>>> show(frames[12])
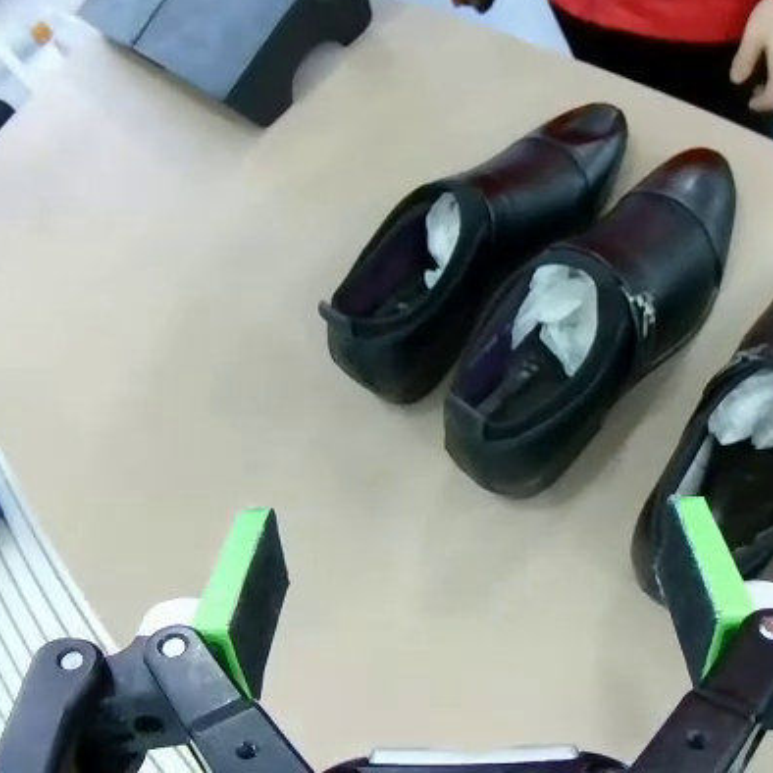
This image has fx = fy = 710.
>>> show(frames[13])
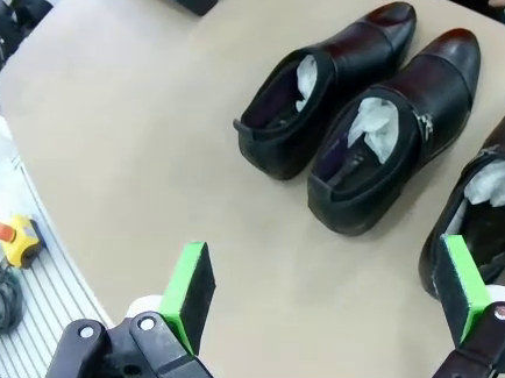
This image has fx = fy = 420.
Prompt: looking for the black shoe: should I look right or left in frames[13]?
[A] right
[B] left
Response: [A]

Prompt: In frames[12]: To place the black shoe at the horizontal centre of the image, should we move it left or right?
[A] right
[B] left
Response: [B]

